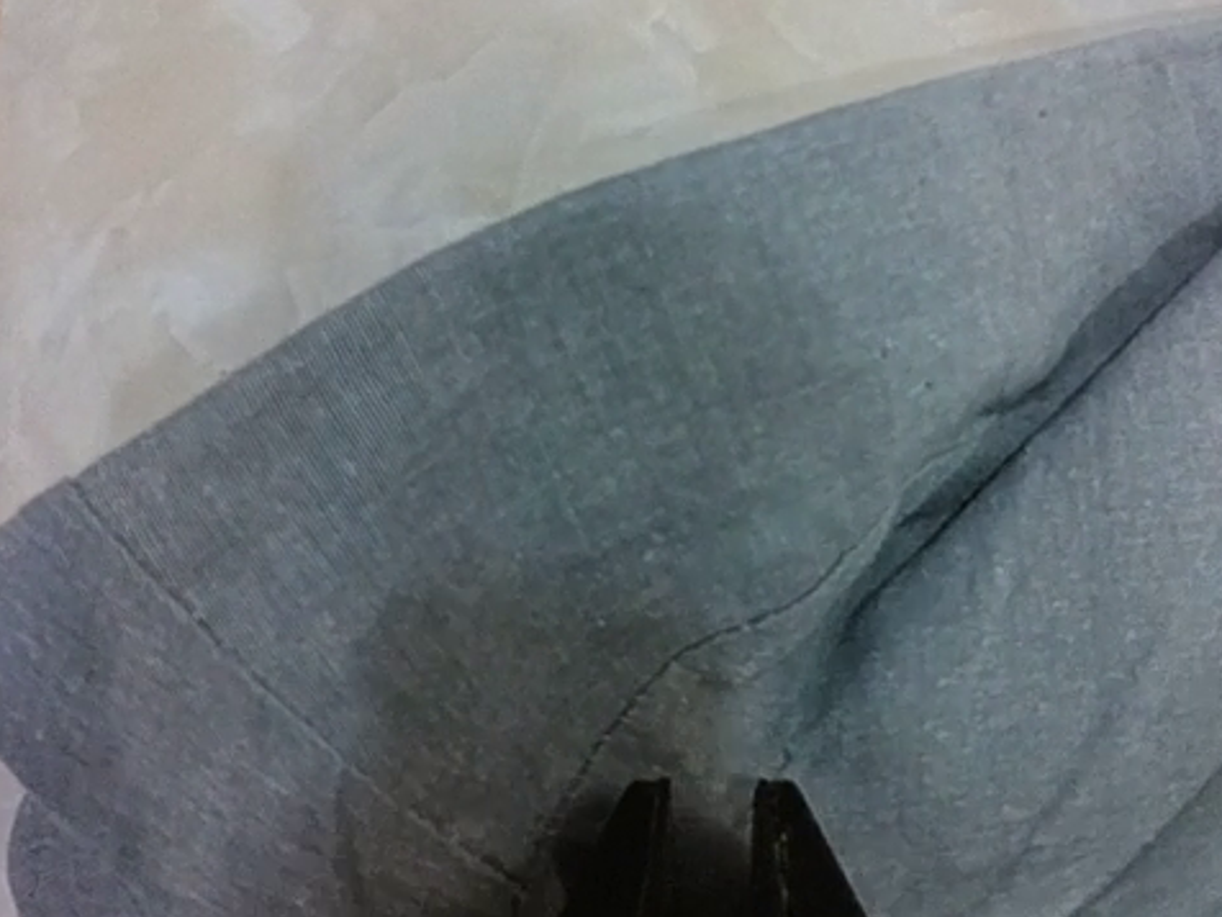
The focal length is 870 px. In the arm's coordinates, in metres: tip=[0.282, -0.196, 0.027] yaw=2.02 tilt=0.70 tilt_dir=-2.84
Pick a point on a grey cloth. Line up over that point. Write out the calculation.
Grey cloth: at (1015, 458)
Spot straight below the gripper: (705, 806)
Offset right in the image ~ 0.044 m
Offset up in the image ~ 0.045 m
Image right, in the arm's axes = (cos(yaw), sin(yaw)) = (cos(2.02), sin(2.02)) = (-0.434, 0.901)
Image up, in the arm's axes = (-sin(yaw), cos(yaw)) = (-0.901, -0.434)
Move = offset right * image right + offset up * image up = 0.044 * (-0.434, 0.901) + 0.045 * (-0.901, -0.434) = (-0.060, 0.020) m
New position = tip + move = (0.282, -0.196) + (-0.060, 0.020) = (0.222, -0.176) m
Distance to move = sqrt((-0.060)**2 + 0.020**2) = 0.063 m
Lined up already (within 0.02 m)? 0.063 >= 0.02, so no
